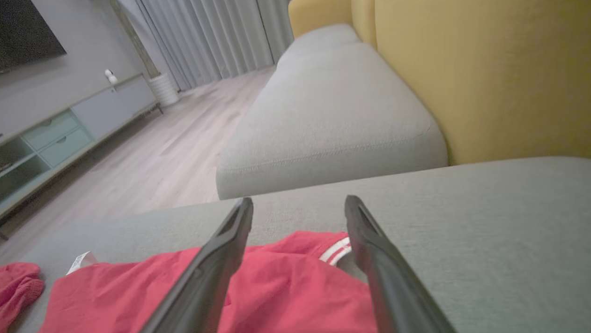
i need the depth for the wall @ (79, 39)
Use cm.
237.7
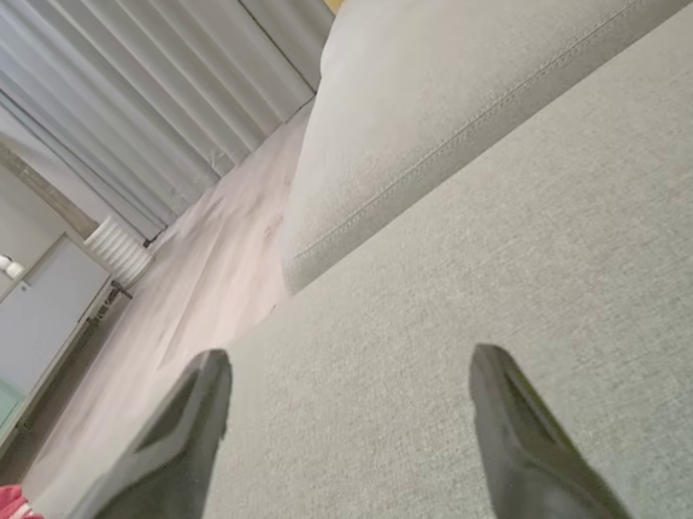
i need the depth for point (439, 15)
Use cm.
93.1
